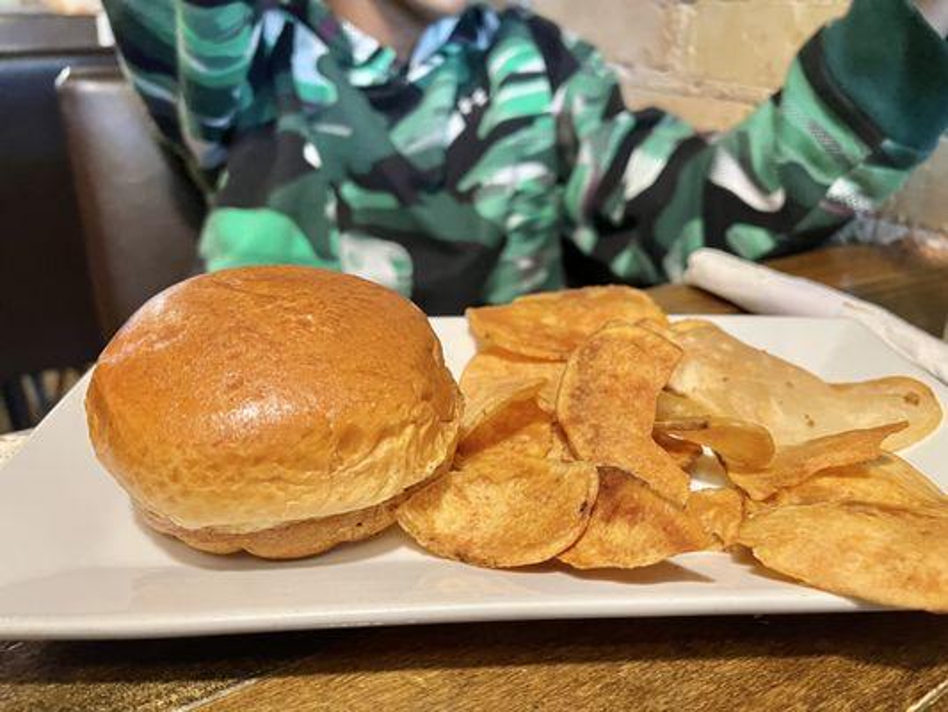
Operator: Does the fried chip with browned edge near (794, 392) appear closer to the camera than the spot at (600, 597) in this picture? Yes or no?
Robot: No.
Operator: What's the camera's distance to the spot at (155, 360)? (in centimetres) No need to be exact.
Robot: Its depth is about 37 centimetres.
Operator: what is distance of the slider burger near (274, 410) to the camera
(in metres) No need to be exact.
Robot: Around 0.37 metres.
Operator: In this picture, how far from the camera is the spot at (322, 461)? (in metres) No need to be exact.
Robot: Somewhere near 0.37 metres.
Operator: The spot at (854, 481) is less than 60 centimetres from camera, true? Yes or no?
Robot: Yes.
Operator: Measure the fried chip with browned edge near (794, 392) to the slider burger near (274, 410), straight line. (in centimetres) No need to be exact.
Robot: Around 18 centimetres.
